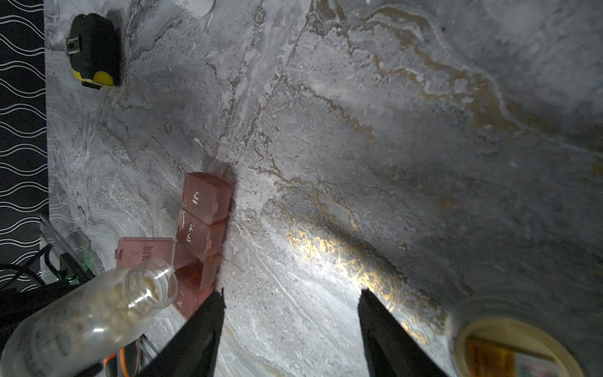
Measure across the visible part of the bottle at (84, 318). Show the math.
Actual size ≈ 4.7 cm
Edges: (69, 293), (107, 357)
Size in pixels = √((107 - 69)² + (357 - 293)²) = 74 px
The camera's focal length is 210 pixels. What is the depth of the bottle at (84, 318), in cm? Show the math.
Distance = focal length · actual size / size in pixels = 210 · 4.7 / 74 = 13.3 cm
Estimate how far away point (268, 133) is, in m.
0.151
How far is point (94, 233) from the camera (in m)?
0.341
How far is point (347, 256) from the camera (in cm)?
12.6
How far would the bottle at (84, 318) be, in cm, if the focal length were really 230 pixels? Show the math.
Distance = focal length · actual size / size in pixels = 230 · 4.7 / 74 = 14.6 cm
